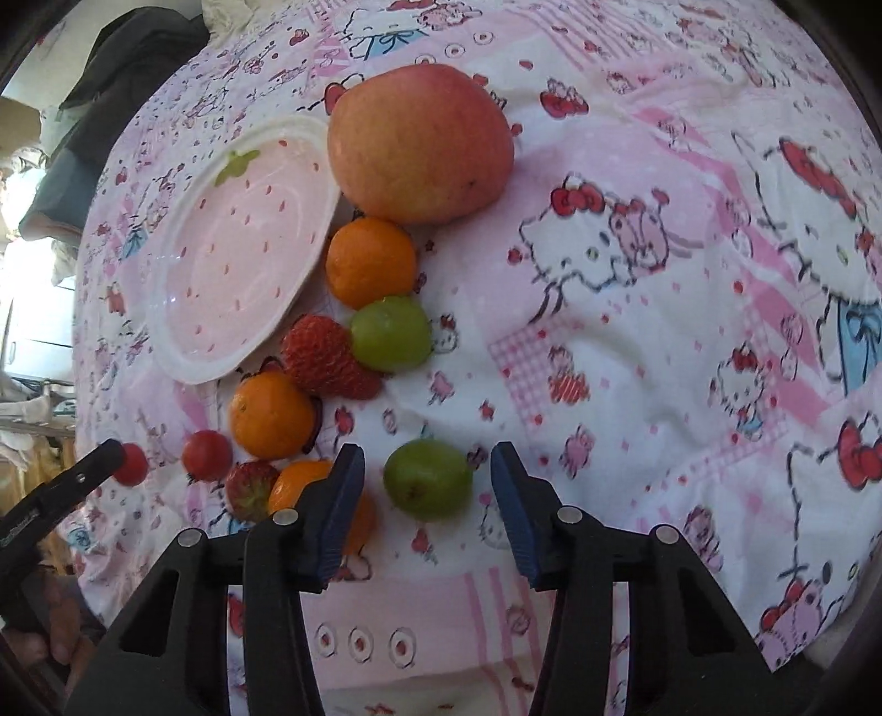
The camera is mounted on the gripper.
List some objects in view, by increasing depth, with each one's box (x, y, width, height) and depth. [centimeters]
green grape: [383, 439, 89, 83], 11.0 cm
small orange: [267, 460, 110, 95], 11.9 cm
green grape: [350, 296, 82, 77], 12.8 cm
red strawberry: [225, 460, 54, 62], 13.0 cm
small orange: [326, 217, 91, 93], 13.1 cm
small orange: [229, 371, 87, 89], 13.6 cm
red strawberry: [281, 314, 101, 86], 13.6 cm
red cherry tomato: [181, 430, 52, 52], 16.0 cm
pink strawberry plate: [148, 117, 192, 267], 20.8 cm

